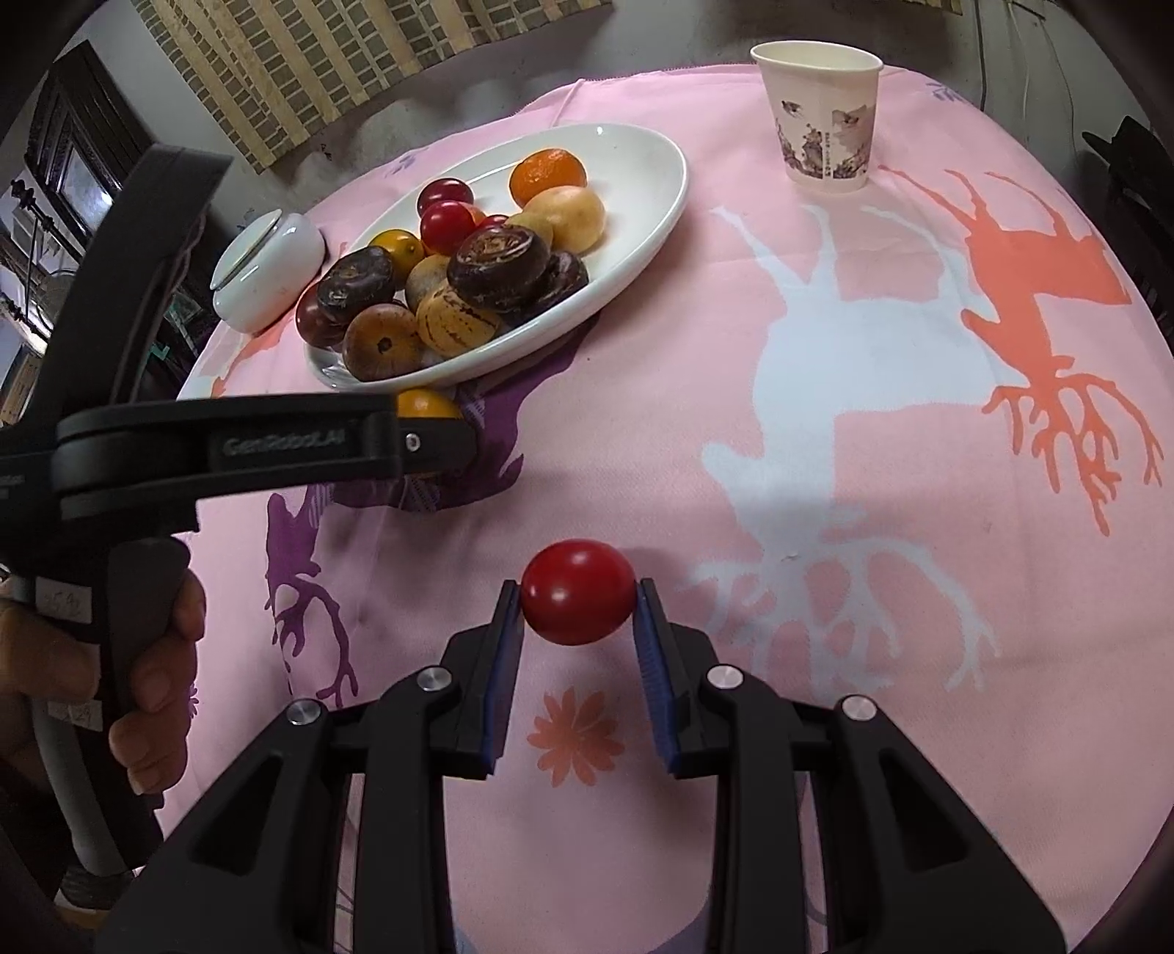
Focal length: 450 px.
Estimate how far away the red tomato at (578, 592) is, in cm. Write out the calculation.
True size ~ 3.0 cm
Opposite edges: (520, 595), (636, 590)
Apparent size = sqrt((636 - 520)**2 + (595 - 590)**2) = 116 px
Depth = focal length * true size / apparent size = 450 * 3.0 / 116 = 11.6 cm
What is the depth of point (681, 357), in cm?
17.4
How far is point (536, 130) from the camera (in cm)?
33.0
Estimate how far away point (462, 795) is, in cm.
12.9
